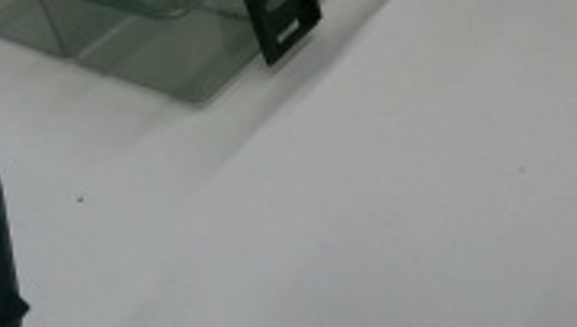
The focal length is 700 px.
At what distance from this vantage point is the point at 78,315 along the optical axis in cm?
16.4

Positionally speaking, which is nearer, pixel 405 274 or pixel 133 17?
pixel 405 274

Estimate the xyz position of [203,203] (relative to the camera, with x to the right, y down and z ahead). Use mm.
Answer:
(-23, 11, 186)

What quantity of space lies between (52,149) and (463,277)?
0.130m

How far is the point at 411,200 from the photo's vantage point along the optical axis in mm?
175

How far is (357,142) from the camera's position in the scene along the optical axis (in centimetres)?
19.5

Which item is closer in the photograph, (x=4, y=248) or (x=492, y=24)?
(x=4, y=248)

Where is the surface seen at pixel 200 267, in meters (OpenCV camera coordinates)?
(-0.022, 0.026, 0.169)

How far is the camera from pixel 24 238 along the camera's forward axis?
0.187 meters

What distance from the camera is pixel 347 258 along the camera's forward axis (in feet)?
0.540

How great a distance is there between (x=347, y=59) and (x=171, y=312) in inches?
4.14

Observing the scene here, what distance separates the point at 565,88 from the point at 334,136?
2.61 inches

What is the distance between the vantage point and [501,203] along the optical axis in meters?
0.170

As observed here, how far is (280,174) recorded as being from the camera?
19.0 centimetres

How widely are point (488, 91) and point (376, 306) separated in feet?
0.268

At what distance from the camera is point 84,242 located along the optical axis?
0.597 ft

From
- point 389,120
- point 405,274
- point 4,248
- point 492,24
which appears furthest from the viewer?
point 492,24

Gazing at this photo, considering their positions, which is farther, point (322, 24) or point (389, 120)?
point (322, 24)

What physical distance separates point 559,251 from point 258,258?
0.230 ft

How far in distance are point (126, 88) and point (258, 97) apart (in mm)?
47

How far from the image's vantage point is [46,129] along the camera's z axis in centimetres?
22.3

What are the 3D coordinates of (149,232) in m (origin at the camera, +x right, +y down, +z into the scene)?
(-0.037, 0.018, 0.181)

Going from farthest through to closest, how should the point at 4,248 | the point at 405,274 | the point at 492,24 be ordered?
the point at 492,24, the point at 405,274, the point at 4,248
